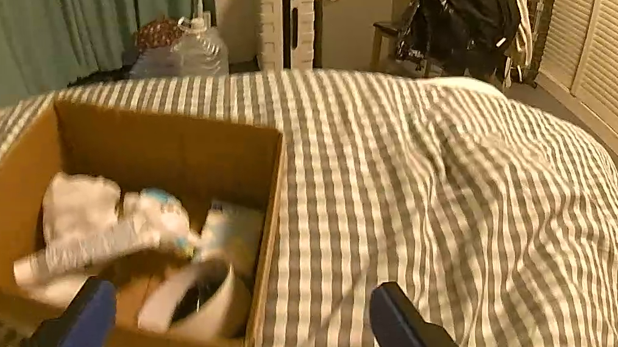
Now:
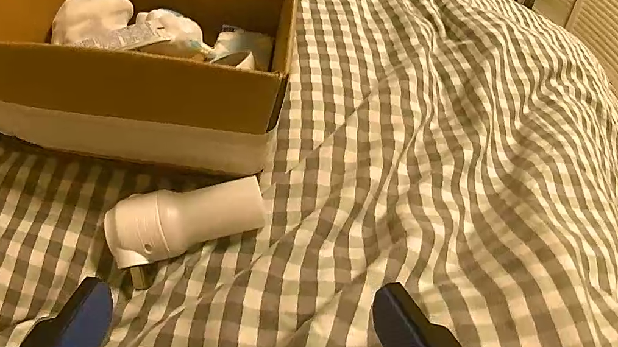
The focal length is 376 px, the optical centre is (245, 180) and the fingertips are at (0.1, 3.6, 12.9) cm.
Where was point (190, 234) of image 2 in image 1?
out of view
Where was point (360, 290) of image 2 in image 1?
out of view
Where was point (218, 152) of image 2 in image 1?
out of view
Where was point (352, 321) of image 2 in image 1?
out of view
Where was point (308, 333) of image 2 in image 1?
out of view
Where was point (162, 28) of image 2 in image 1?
[146, 228]
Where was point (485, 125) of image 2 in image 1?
[473, 306]
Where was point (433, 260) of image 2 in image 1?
out of view
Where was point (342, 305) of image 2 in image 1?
out of view
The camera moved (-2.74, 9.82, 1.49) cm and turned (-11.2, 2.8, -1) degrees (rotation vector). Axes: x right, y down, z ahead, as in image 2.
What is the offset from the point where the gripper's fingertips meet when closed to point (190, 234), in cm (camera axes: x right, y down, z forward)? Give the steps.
In image 1: out of view, so can't triangulate
Estimated depth ≈ 22.0 cm
Right of the camera = (x - centre x) · depth / focal length = (190 - 245) · 22.0 / 376 = -3.2 cm
Down from the camera = (y - centre y) · depth / focal length = (234 - 180) · 22.0 / 376 = 3.2 cm
From the fingertips = (right, down, depth) - fingertips = (-3.2, 3.2, 22.0) - (0.1, 3.6, 12.9) = (-3.3, -0.4, 9.1) cm
Between the fingers? no
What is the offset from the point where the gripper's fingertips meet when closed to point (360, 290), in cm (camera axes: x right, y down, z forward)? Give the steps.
In image 1: out of view, so can't triangulate
Estimated depth ≈ 16.1 cm
Right of the camera ≈ 5.3 cm
Down from the camera ≈ 5.0 cm
From the fingertips = (right, down, depth) - fingertips = (5.3, 5.0, 16.1) - (0.1, 3.6, 12.9) = (5.2, 1.4, 3.2) cm
Between the fingers? no
